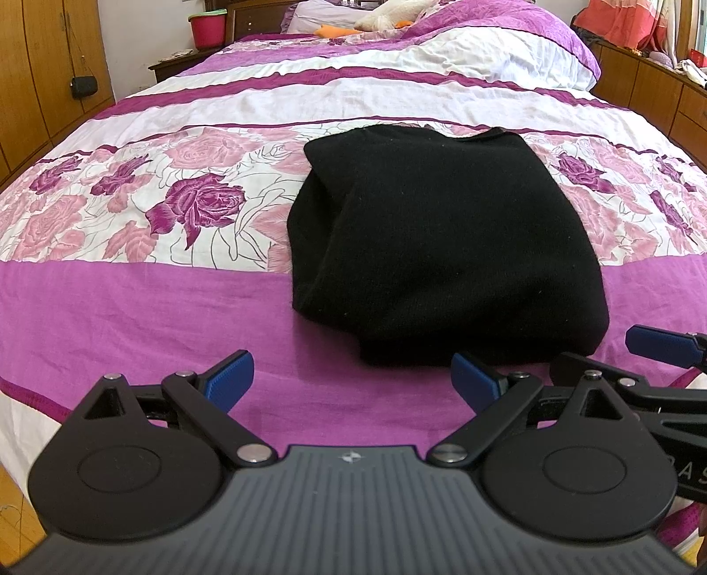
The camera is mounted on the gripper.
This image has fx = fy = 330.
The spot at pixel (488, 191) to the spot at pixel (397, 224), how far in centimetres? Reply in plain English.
Estimated: 7.5 centimeters.

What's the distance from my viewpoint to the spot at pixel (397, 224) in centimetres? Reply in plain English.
The depth is 17.9 centimeters.

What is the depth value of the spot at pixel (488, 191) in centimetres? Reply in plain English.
Approximately 20.3 centimeters.

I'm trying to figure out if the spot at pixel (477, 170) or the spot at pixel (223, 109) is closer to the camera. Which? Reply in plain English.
Looks like the spot at pixel (477, 170).

